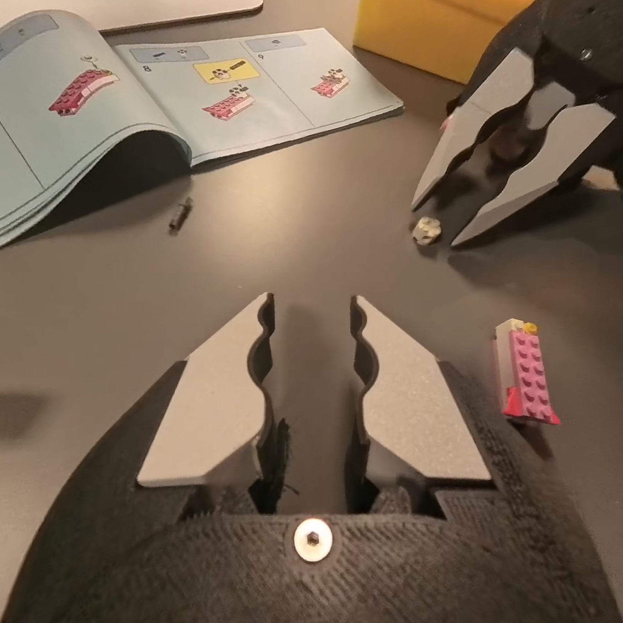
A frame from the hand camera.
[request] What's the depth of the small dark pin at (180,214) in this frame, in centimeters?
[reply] Approximately 19 cm.
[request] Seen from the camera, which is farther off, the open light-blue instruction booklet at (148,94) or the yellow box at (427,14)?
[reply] The yellow box.
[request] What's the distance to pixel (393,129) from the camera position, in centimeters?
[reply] Approximately 27 cm.
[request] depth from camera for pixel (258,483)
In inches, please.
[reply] Approximately 5 in.
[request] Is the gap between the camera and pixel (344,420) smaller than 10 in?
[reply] Yep.
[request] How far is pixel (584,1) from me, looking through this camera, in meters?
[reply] Approximately 0.18 m.
